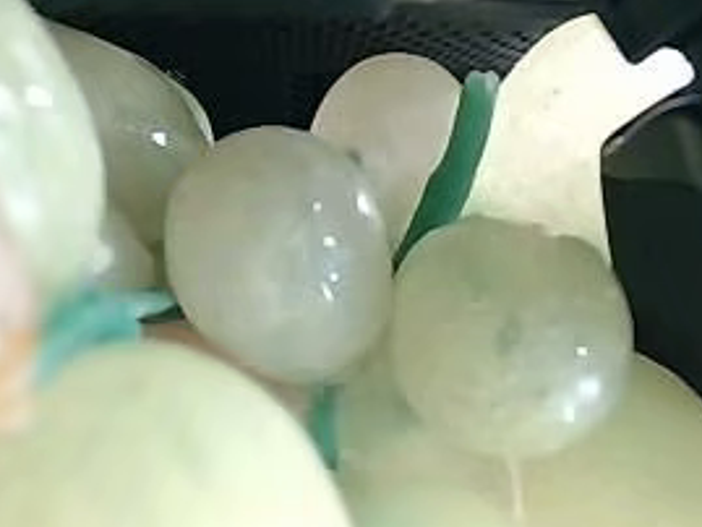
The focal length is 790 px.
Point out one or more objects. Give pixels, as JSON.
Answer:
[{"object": "grapes", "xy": [280, 246]}]

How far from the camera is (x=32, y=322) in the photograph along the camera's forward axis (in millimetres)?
59

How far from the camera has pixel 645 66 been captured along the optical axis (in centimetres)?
8.5

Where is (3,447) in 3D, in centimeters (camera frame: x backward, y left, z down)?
(-6.3, 2.9, 1.5)

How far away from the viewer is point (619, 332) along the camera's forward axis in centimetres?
7.8

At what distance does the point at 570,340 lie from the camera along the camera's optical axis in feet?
0.249

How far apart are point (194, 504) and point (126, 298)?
2.6cm

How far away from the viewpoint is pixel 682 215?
69 mm

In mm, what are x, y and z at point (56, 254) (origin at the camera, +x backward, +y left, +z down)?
(-63, 24, -1)

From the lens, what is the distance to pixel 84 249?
0.068 meters

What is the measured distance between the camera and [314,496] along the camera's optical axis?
6.9 centimetres

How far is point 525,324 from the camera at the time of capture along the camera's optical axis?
77 millimetres
